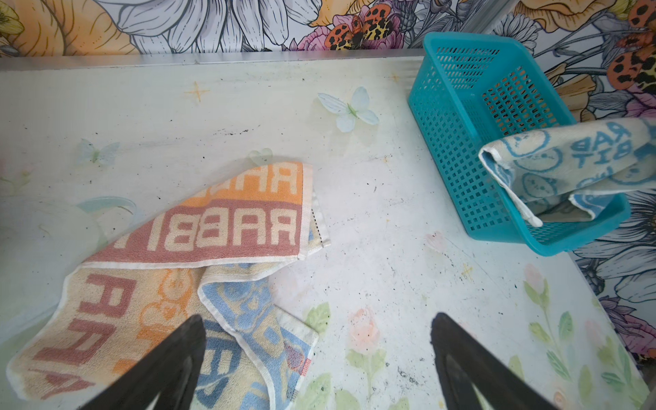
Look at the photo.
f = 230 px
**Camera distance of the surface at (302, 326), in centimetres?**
Around 27.4 cm.

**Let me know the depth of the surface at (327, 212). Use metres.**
Around 0.335 m.

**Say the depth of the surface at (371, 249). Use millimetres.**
Around 334 mm.

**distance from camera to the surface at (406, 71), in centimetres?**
Around 49.6 cm.

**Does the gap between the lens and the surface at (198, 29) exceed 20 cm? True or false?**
True.

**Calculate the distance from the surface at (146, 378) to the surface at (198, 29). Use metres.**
Around 0.440 m.

